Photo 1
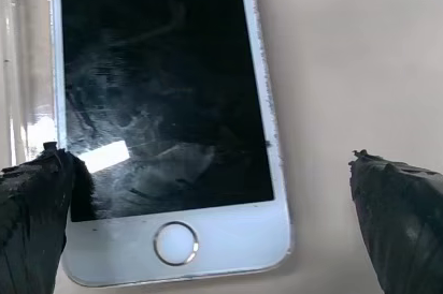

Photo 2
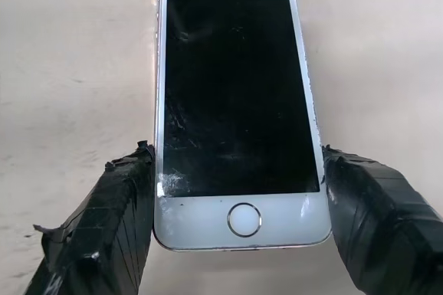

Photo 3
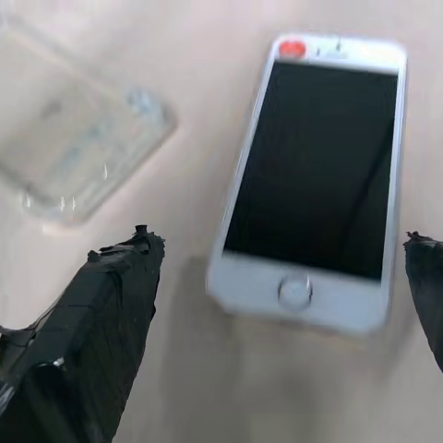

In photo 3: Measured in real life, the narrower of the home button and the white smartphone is the home button.
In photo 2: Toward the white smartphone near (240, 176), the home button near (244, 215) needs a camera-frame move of 0.1 cm left, 1.2 cm up and 0.5 cm forward.
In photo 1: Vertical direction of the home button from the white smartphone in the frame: down
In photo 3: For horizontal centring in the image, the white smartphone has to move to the left.
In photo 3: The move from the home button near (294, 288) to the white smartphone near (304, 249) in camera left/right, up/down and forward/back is 0.4 cm right, 1.1 cm up and 0.4 cm forward.
